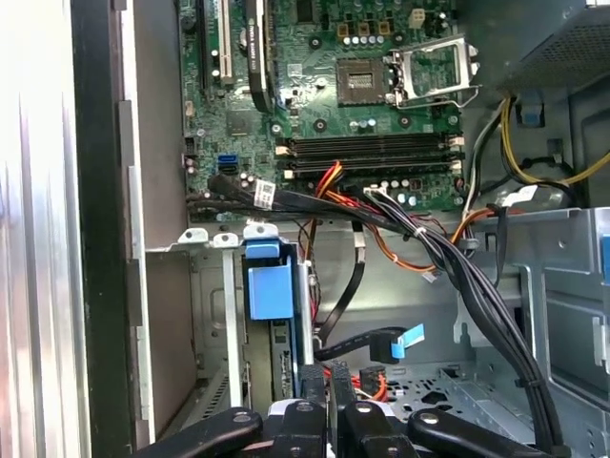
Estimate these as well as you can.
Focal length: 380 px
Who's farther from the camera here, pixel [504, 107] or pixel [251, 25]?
pixel [504, 107]
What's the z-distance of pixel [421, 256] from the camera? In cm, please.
34.7
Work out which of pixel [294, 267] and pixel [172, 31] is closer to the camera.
pixel [294, 267]
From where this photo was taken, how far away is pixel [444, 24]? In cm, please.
32.8
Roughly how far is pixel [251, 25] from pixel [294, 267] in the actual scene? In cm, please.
17.8
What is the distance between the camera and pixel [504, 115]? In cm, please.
31.8
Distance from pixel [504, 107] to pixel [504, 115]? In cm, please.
1.0
